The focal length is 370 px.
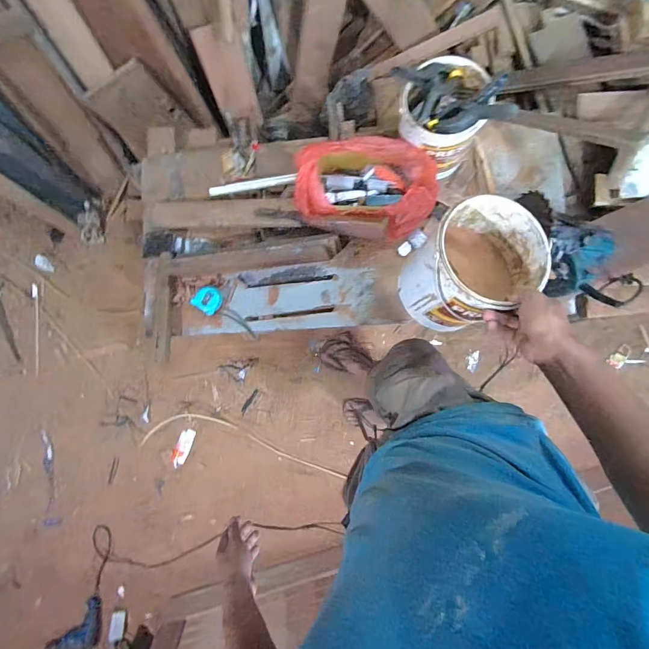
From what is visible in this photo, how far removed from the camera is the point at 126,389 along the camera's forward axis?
1566 mm

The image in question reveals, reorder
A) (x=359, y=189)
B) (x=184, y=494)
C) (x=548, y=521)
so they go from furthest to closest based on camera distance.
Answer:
1. (x=184, y=494)
2. (x=359, y=189)
3. (x=548, y=521)

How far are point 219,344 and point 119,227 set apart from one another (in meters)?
0.650

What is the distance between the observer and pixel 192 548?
1.543 m

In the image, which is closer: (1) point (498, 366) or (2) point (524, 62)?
(2) point (524, 62)

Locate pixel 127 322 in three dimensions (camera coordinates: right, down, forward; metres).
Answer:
(-0.834, -0.009, 1.583)

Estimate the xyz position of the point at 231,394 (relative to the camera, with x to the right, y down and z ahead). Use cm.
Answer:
(-37.8, 28.5, 151.5)

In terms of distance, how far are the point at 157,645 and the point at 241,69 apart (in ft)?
6.552

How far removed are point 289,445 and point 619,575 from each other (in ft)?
4.620

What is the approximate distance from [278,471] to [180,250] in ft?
3.169

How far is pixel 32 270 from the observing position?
5.362 ft

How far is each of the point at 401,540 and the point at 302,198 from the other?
71.9 centimetres

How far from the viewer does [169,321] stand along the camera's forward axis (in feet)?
3.234

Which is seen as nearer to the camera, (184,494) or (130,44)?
(130,44)

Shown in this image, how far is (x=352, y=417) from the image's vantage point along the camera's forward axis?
1474 mm

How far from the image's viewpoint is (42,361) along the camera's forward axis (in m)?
1.648

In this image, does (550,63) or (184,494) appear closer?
(550,63)

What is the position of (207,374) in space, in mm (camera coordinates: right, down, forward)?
(-483, 207, 1538)

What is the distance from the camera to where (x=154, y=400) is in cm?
157.2

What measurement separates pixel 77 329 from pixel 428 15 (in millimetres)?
1738

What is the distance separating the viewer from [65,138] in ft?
4.300

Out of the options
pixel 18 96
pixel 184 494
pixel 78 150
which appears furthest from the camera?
pixel 184 494

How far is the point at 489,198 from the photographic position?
59.6cm
